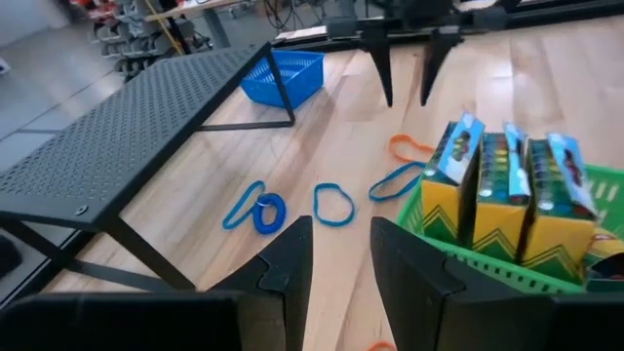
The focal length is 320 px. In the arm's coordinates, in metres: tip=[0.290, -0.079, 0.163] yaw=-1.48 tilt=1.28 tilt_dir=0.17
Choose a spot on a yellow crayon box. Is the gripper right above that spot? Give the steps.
Yellow crayon box: at (562, 222)
Where the gripper would land: below the image
Gap right in the image ≈ 0.114 m
Gap up in the image ≈ 0.049 m
Image right, in the arm's axes = (cos(yaw), sin(yaw)) = (cos(-1.48), sin(-1.48)) = (0.091, -0.996)
Image up, in the arm's axes = (-sin(yaw), cos(yaw)) = (0.996, 0.091)
Move = gap right × image right + gap up × image up = 0.114 × (0.091, -0.996) + 0.049 × (0.996, 0.091) = (0.059, -0.109) m
Goal = tip + move = (0.290, -0.079) + (0.059, -0.109) = (0.349, -0.188) m
Distance to move = √(0.059² + (-0.109)²) = 0.124 m
Lined up (within 0.02 m)? 0.124 ≥ 0.02, so no
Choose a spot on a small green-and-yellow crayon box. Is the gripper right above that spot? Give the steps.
Small green-and-yellow crayon box: at (503, 191)
Where the gripper would land: below the image
Gap right in the image ≈ 0.093 m
Gap up in the image ≈ 0.075 m
Image right, in the arm's axes = (cos(yaw), sin(yaw)) = (cos(-1.48), sin(-1.48)) = (0.091, -0.996)
Image up, in the arm's axes = (-sin(yaw), cos(yaw)) = (0.996, 0.091)
Move = gap right × image right + gap up × image up = 0.093 × (0.091, -0.996) + 0.075 × (0.996, 0.091) = (0.083, -0.086) m
Goal = tip + move = (0.290, -0.079) + (0.083, -0.086) = (0.373, -0.165) m
Distance to move = √(0.083² + (-0.086)²) = 0.120 m
Lined up (within 0.02 m)? 0.120 ≥ 0.02, so no
